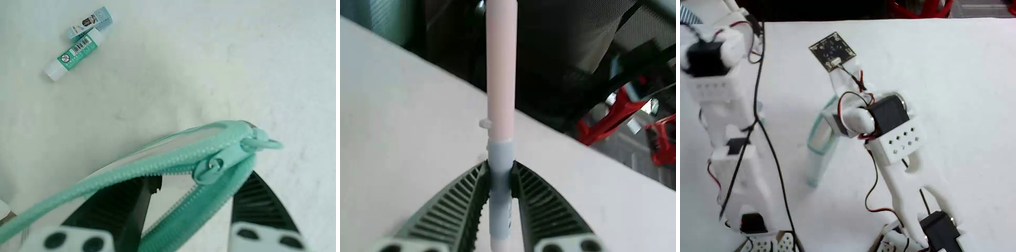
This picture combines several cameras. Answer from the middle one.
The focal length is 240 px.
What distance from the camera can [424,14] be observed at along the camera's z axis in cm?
126.4

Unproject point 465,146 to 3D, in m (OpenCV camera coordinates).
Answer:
(-0.072, 0.033, 0.397)

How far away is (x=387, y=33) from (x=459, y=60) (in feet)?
1.738

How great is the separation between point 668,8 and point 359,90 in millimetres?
601

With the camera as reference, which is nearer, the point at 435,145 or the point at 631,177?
the point at 435,145

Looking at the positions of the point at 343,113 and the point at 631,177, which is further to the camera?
the point at 631,177

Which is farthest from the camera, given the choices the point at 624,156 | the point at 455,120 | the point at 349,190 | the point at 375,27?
the point at 624,156

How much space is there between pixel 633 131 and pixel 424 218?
2.008 meters

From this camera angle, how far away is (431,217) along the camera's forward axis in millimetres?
90

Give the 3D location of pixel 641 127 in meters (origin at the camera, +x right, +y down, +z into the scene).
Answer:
(1.058, 0.008, 1.896)

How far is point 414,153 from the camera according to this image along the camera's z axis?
35.9 cm

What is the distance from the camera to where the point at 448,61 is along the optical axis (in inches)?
59.92

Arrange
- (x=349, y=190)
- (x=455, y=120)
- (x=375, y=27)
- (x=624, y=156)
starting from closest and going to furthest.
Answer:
(x=349, y=190), (x=455, y=120), (x=375, y=27), (x=624, y=156)

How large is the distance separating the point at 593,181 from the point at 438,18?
4.241 ft

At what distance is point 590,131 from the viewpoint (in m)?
1.418

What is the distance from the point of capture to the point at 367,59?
40.1 centimetres

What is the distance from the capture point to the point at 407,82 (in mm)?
412

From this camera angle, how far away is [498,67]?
4.48 inches

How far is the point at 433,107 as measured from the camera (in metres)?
0.408

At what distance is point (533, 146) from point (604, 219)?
0.610 ft

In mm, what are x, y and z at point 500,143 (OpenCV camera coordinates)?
(-4, 9, 127)

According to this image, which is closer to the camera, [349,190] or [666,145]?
[349,190]

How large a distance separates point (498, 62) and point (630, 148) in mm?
1845
